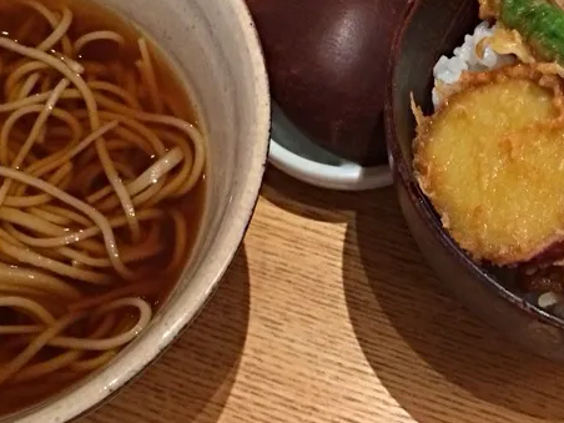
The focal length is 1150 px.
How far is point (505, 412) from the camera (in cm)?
33.3
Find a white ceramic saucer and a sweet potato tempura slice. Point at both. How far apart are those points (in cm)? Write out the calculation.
White ceramic saucer: at (318, 160), depth ~ 35.5 cm
Sweet potato tempura slice: at (510, 162), depth ~ 29.8 cm
Gap across the image ~ 5.0 cm
Depth gap = 35.5 - 29.8 = 5.7 cm
Total distance = sqrt(gap across the image**2 + depth gap**2) = sqrt(5.0**2 + 5.7**2) = 7.6 cm
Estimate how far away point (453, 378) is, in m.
0.337
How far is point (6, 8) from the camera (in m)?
0.357
